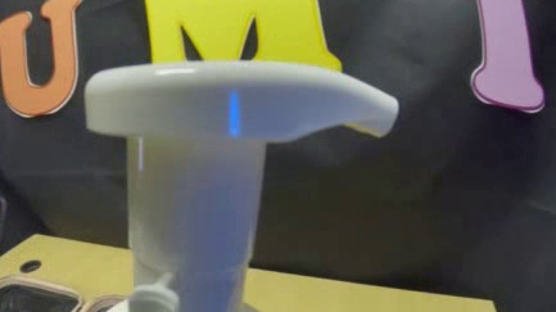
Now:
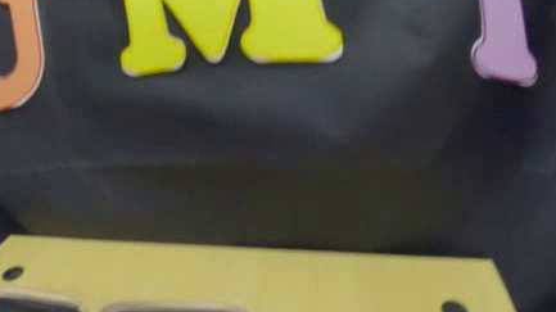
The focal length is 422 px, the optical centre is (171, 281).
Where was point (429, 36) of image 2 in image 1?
[427, 63]
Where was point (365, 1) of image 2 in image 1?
[365, 29]
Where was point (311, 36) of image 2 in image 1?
[312, 65]
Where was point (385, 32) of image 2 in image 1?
[384, 60]
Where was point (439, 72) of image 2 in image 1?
[437, 99]
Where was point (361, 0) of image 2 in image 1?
[362, 28]
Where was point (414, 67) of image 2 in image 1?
[414, 96]
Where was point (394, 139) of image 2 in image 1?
[392, 167]
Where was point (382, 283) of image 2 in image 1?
[366, 308]
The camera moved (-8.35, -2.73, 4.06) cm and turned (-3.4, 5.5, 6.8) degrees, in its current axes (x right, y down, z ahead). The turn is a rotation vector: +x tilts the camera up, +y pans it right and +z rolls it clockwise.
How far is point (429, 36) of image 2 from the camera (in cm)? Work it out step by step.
In image 1: (427, 63)
Lens distortion: too large to triangulate
Estimated depth: about 43.5 cm
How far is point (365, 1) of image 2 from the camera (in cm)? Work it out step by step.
In image 1: (365, 29)
Lens distortion: too large to triangulate
Estimated depth: about 43.9 cm
